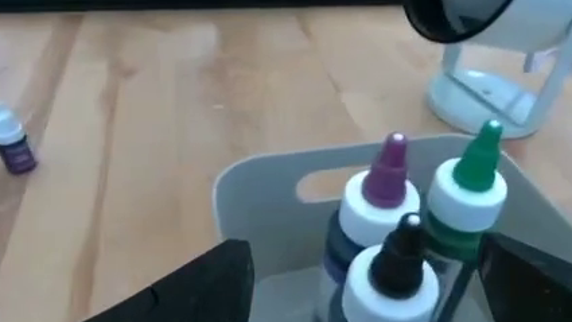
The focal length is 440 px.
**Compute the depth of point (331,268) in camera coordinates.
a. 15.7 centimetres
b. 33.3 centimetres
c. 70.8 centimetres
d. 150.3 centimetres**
a

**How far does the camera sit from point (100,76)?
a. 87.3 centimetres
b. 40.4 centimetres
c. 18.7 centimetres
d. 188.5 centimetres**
b

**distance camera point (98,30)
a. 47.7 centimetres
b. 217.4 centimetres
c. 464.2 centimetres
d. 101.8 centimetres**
a

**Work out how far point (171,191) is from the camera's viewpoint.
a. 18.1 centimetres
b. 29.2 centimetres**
b

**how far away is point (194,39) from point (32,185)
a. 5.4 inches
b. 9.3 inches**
b

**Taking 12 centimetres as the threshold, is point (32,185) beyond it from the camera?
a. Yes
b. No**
a

